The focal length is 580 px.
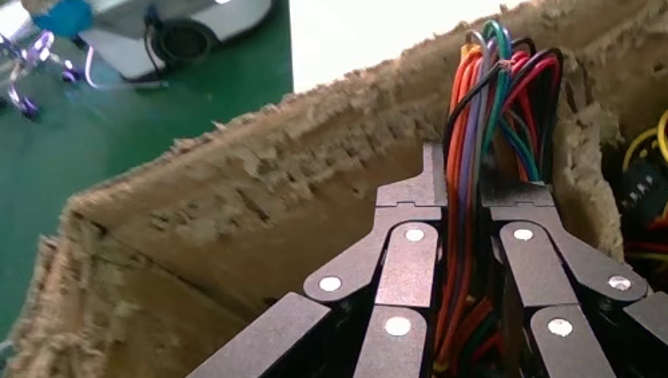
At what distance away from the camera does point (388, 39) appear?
61.4 cm

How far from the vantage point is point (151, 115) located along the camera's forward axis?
75.66 inches

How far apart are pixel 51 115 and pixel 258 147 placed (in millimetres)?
2235

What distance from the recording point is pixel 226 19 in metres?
1.804

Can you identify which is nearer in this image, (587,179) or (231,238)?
(587,179)

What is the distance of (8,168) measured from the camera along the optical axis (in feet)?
6.983

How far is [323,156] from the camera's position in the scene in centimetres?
18.3

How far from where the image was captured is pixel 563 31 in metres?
0.154

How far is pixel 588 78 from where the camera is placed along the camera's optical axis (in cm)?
16.2

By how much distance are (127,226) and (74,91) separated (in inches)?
87.04

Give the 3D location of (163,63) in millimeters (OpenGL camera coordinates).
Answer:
(-526, 396, -1900)

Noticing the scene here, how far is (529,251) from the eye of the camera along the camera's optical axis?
4.24 inches

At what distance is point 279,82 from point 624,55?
1.604 m

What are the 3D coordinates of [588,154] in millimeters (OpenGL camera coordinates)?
(69, 9, -151)

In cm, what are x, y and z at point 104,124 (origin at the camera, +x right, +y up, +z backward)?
(-73.6, 21.3, -201.5)

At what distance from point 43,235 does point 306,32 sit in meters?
1.452

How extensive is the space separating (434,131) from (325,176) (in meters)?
0.038

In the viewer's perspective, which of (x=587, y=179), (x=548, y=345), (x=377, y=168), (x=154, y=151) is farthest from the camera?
(x=154, y=151)

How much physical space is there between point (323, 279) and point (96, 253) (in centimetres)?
12.0

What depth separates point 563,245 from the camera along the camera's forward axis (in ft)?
0.358

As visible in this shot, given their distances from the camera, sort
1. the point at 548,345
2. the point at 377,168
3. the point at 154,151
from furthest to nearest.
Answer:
the point at 154,151
the point at 377,168
the point at 548,345

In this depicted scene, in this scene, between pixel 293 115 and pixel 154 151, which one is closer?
pixel 293 115

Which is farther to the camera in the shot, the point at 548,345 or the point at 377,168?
the point at 377,168
